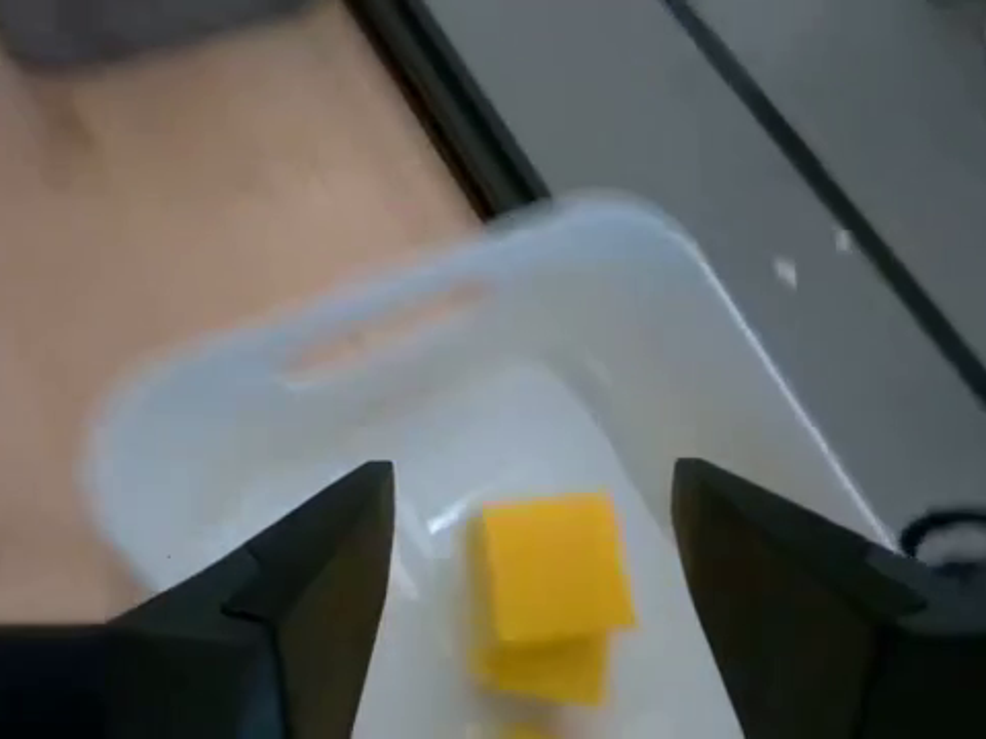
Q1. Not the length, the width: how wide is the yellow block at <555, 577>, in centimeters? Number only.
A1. 3.6

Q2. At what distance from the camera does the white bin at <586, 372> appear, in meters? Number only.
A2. 0.216

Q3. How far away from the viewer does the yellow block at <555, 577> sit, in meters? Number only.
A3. 0.168

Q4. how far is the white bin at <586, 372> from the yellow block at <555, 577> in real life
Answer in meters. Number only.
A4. 0.072

